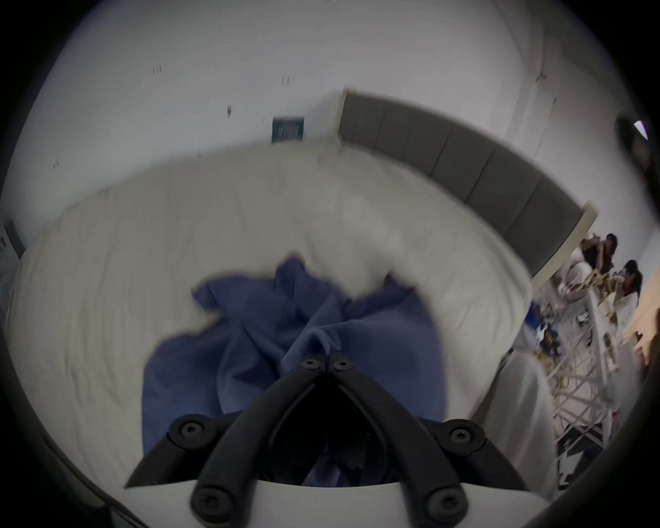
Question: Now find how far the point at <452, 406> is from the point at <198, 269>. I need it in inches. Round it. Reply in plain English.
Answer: Taking depth into account, the point at <198, 269> and the point at <452, 406> are 17 inches apart.

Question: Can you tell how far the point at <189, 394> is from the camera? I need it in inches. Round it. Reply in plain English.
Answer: Measured from the camera, the point at <189, 394> is 6 inches away.

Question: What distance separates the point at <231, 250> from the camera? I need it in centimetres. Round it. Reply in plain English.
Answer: From where the picture was taken, the point at <231, 250> is about 29 centimetres away.

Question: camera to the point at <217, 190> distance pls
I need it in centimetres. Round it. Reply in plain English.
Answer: Looking through the camera, the point at <217, 190> is about 40 centimetres away.

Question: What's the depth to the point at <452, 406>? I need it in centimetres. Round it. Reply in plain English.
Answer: In camera coordinates, the point at <452, 406> has a depth of 19 centimetres.

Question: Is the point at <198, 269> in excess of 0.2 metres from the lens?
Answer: Yes.

